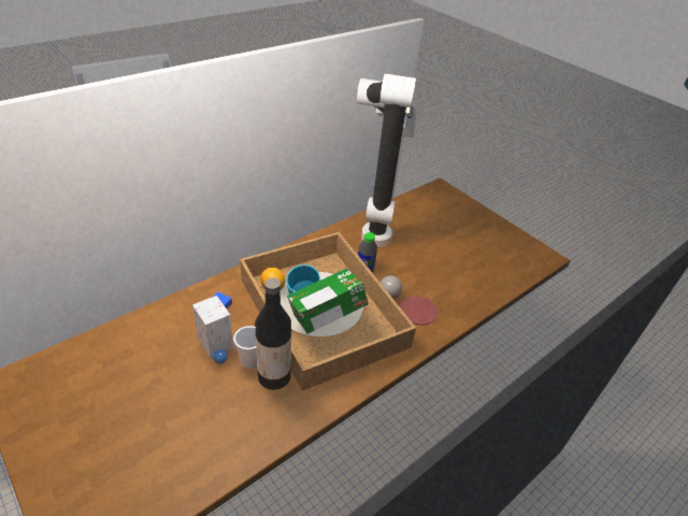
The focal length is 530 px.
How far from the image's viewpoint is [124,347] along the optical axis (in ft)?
4.096

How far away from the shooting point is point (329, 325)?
1.337m

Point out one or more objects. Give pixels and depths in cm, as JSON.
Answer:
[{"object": "coaster", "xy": [419, 310], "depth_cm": 140.9}, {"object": "bottle", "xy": [273, 340], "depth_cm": 107.7}, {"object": "cup", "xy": [246, 341], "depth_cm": 123.8}]

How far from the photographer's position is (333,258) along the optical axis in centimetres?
154.1

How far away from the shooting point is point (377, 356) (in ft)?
4.141

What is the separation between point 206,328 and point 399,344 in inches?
17.94

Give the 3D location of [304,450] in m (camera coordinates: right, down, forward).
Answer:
(-0.144, 0.706, 1.922)

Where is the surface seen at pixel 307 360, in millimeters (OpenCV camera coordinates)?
(-86, 246, 1257)

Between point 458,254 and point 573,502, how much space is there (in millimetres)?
1019

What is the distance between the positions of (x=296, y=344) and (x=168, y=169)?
593mm

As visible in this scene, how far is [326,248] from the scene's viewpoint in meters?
1.528

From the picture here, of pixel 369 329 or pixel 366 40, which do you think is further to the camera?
pixel 366 40

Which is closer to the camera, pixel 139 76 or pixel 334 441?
pixel 139 76

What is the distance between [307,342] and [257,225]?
601 mm

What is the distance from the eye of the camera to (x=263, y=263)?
4.738ft

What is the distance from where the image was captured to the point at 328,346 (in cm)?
129.3

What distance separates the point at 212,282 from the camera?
4.706 ft

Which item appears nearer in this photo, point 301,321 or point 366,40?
point 301,321
